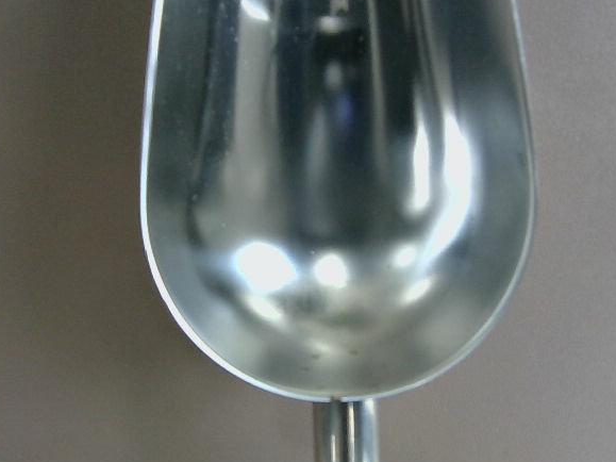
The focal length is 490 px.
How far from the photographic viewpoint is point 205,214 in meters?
0.159

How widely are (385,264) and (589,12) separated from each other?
0.118 m

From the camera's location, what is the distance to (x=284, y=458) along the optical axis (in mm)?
219

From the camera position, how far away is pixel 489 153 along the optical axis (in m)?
0.171

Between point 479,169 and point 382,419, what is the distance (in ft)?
0.382

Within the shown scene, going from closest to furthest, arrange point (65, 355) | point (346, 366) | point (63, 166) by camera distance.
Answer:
point (346, 366), point (63, 166), point (65, 355)

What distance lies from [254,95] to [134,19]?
0.166 feet

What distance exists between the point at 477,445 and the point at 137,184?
0.184 metres

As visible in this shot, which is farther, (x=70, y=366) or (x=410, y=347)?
(x=70, y=366)

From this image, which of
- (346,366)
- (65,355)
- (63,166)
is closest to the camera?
(346,366)

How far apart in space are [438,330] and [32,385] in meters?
0.165

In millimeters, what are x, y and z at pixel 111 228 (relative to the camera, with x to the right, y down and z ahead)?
(-75, -1, 185)

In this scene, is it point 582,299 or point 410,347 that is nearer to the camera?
point 410,347

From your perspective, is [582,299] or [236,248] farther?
[582,299]

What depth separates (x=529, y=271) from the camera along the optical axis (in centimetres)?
20.3

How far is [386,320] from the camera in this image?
6.31 inches

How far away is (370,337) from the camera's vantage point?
0.518ft

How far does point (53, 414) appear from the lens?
206mm

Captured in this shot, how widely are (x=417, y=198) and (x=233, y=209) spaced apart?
0.061 meters

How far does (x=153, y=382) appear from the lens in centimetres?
20.5

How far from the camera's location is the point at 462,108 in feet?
0.551

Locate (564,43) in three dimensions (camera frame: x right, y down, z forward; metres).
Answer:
(0.093, -0.068, 0.179)

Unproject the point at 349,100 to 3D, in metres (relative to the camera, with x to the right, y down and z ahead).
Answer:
(0.014, -0.044, 0.164)
